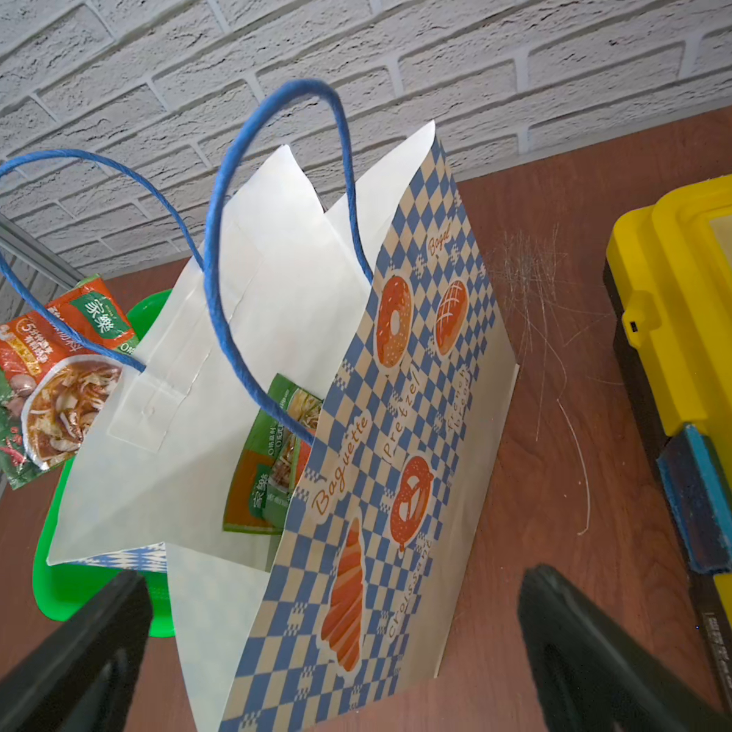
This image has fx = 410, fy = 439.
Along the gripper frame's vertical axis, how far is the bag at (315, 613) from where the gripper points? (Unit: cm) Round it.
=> 9 cm down
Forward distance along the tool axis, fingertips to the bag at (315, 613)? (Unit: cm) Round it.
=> 5 cm
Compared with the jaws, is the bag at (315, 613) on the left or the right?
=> left
